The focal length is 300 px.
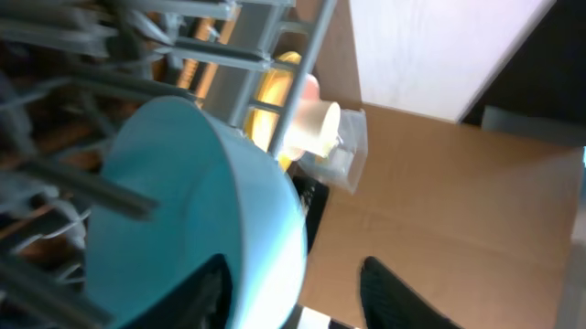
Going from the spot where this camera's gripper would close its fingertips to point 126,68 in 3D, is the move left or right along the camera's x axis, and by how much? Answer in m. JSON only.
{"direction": "left", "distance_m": 0.103}

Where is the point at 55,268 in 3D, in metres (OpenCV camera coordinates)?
(-0.162, 0.070, 0.198)

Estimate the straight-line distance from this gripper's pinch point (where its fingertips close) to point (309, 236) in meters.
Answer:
0.729

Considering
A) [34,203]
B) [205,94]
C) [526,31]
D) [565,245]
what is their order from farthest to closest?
[565,245]
[526,31]
[205,94]
[34,203]

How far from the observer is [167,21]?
206mm

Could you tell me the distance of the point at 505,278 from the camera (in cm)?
96.5

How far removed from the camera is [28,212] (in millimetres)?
167

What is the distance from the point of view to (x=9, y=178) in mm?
147

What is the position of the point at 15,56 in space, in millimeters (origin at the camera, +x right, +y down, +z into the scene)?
(-138, -54, 145)

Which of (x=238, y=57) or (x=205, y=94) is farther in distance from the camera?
(x=205, y=94)

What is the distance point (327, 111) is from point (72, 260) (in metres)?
0.292

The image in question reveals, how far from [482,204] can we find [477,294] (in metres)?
0.301

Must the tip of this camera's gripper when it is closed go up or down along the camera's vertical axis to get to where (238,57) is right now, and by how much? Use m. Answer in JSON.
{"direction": "up", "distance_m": 0.105}

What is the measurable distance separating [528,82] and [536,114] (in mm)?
249

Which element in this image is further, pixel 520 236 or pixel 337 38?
pixel 520 236

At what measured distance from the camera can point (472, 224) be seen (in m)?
1.015

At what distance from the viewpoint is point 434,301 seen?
99.3 centimetres

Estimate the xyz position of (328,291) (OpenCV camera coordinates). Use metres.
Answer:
(0.118, 0.459, 1.070)

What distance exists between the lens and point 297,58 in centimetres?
41.3

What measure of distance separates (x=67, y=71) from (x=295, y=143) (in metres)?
0.273

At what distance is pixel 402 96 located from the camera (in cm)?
103.6

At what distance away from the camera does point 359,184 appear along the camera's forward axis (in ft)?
3.673

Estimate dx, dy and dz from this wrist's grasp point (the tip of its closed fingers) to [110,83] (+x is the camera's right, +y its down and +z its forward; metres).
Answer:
(-0.098, -0.077, 0.062)

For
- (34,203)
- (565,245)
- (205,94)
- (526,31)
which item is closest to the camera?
(34,203)

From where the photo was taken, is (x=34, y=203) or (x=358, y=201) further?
(x=358, y=201)

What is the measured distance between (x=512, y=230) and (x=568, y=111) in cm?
42.2

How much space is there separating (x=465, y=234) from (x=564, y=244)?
0.293 metres
